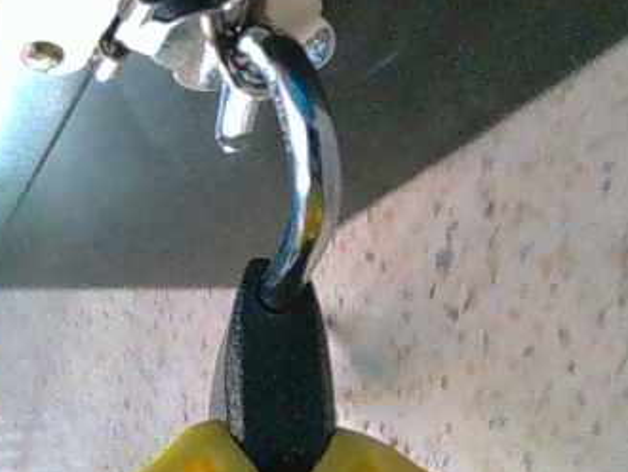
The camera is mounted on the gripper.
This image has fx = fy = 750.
Between the point at 107,183 and the point at 303,366, the one that lies farther from the camera is the point at 107,183.
The actual distance between the point at 107,183 and the point at 303,366 is close to 4.8 cm.
From the lens, the point at 609,356 is about 11.1 cm away.
distance from the point at 550,255 to the point at 609,356 is roughly 1.8 cm
